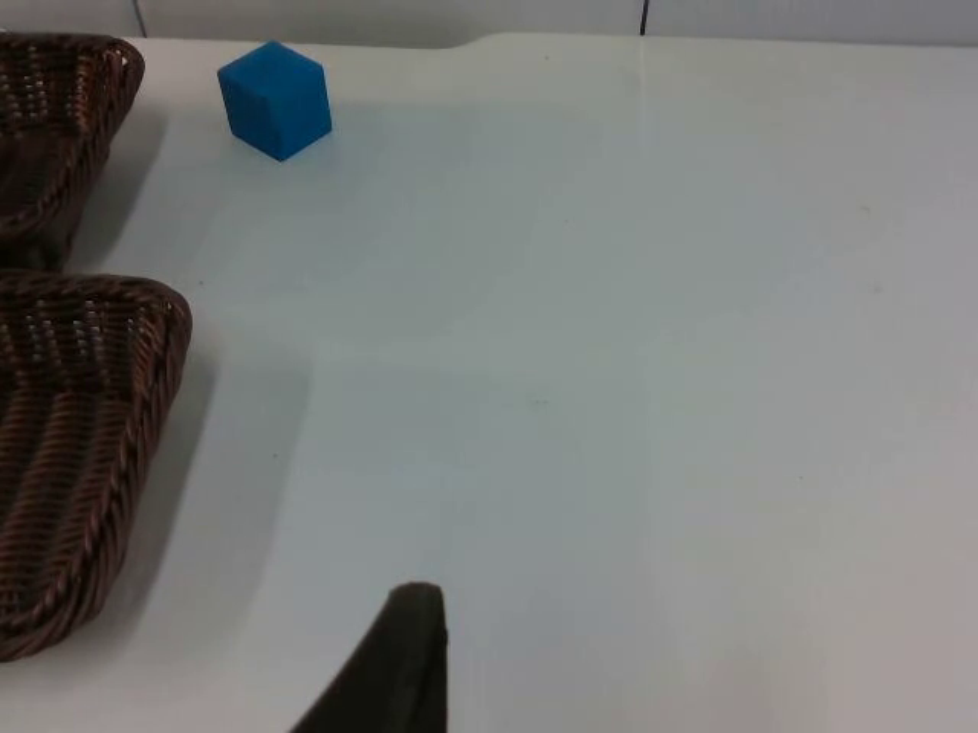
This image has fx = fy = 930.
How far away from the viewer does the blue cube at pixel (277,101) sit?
Seen from the camera, the blue cube at pixel (277,101) lies at a depth of 0.594 m.
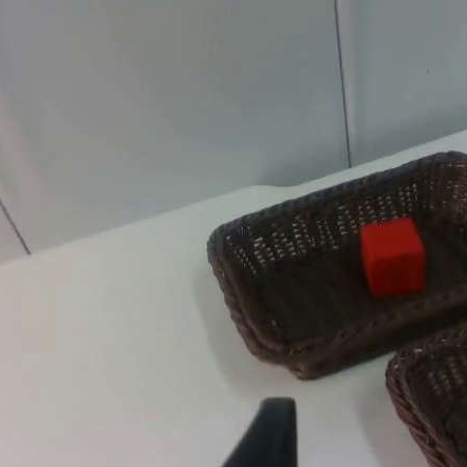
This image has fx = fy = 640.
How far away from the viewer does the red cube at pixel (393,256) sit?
Seen from the camera, the red cube at pixel (393,256) lies at a depth of 0.566 m.
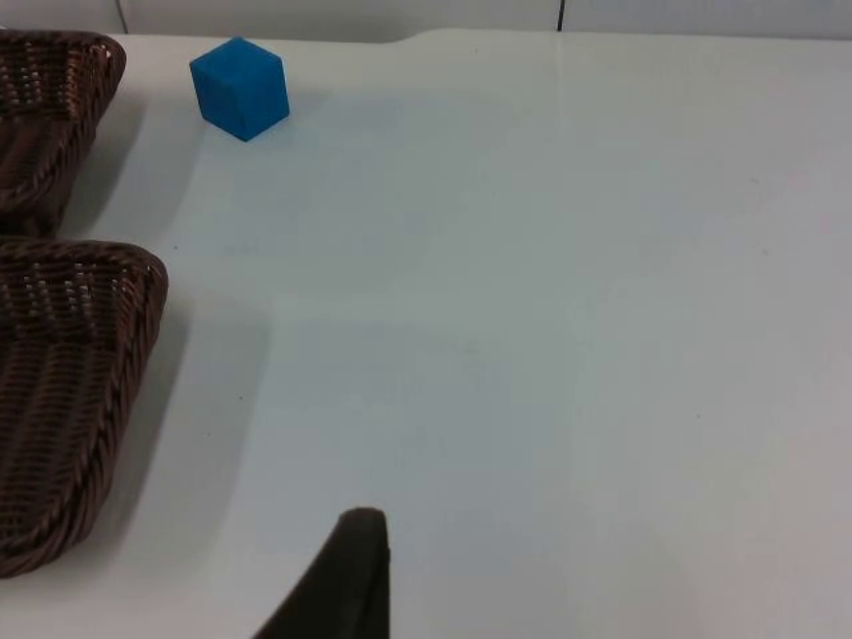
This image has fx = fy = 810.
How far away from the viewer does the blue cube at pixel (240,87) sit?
Seen from the camera, the blue cube at pixel (240,87) lies at a depth of 0.593 m.
